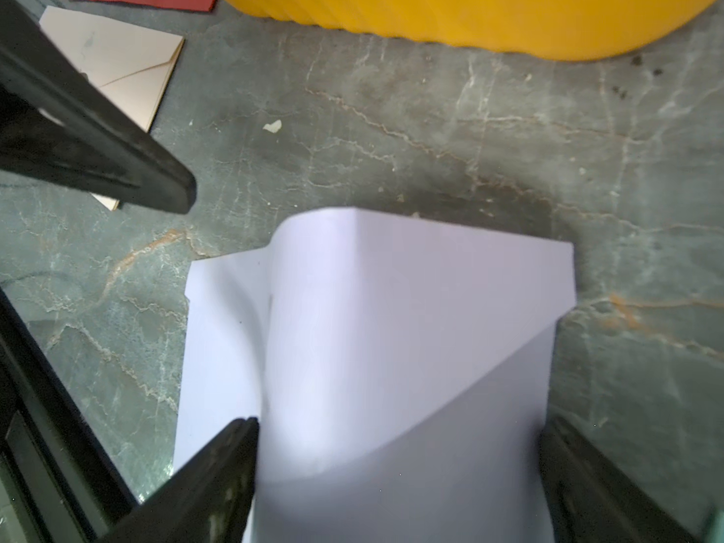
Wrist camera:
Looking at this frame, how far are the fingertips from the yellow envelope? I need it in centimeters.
approximately 29.0 centimeters
